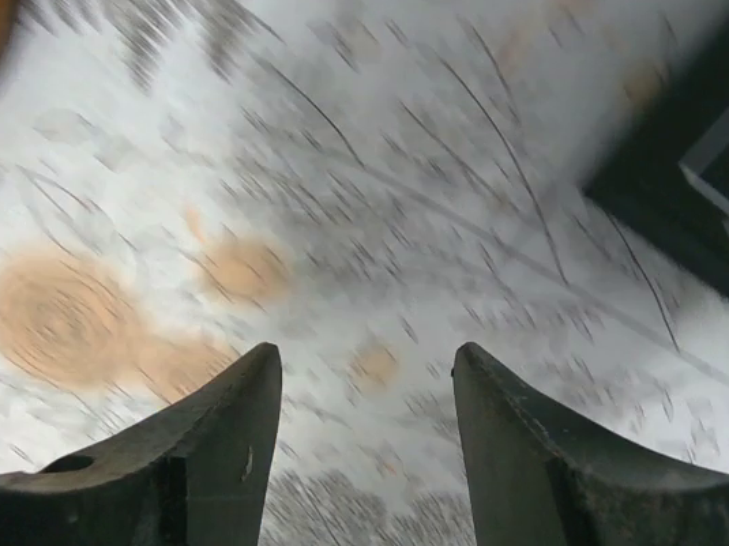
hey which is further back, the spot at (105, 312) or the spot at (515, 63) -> The spot at (105, 312).
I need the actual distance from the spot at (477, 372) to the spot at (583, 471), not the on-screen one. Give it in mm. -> Roughly 50 mm.
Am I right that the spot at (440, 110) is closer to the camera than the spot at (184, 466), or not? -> No.
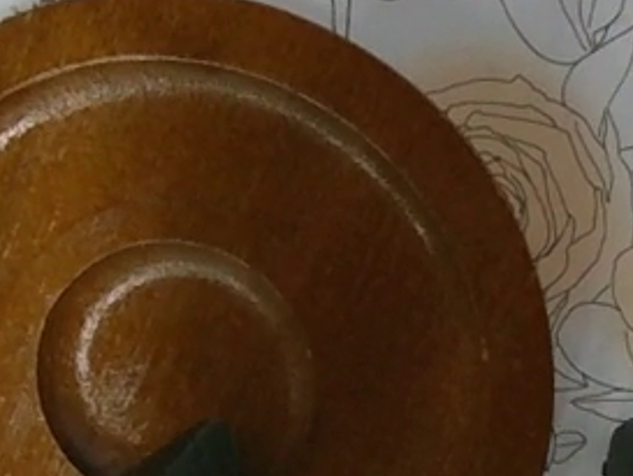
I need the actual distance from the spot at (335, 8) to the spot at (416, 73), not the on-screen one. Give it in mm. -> Roughly 15 mm.
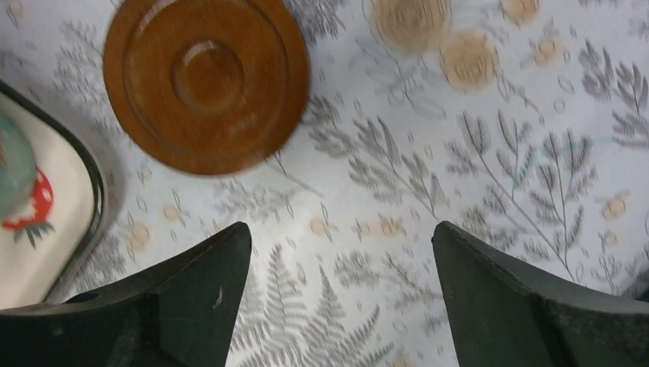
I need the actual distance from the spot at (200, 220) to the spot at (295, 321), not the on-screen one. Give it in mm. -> Roughly 86 mm.
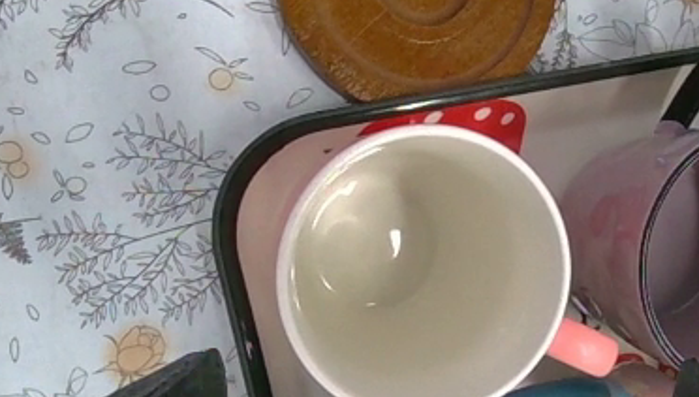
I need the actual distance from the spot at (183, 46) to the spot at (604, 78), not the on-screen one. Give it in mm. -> Roughly 162 mm.
